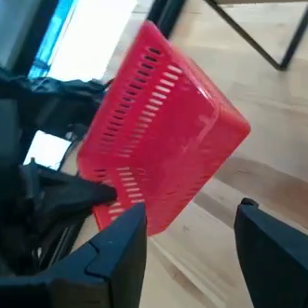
Looking down the gripper's axis, how far ahead of the tips is the basket near (159, 134)?
A: 14.0 in
B: 27.0 in
C: 3.7 in
D: 7.2 in
-> D
What's the lateral misalignment of the basket near (159, 134) relative to the jaws (inches)?
-> 0.6 in to the left
